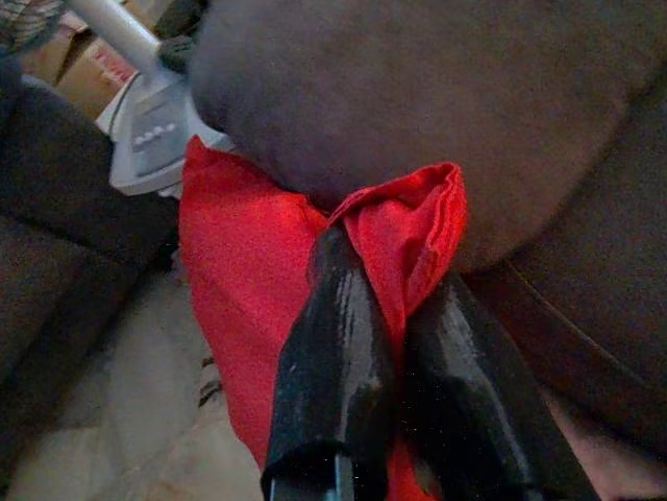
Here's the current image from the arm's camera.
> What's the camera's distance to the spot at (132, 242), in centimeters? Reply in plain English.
The distance from the camera to the spot at (132, 242) is 88.5 centimeters.
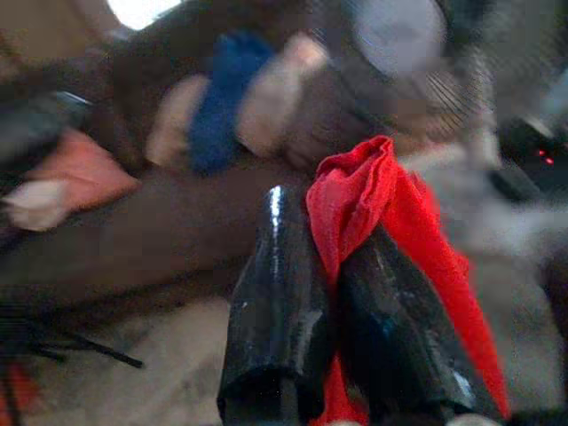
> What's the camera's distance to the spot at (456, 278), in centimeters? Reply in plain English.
The distance from the camera to the spot at (456, 278) is 9.0 centimeters.
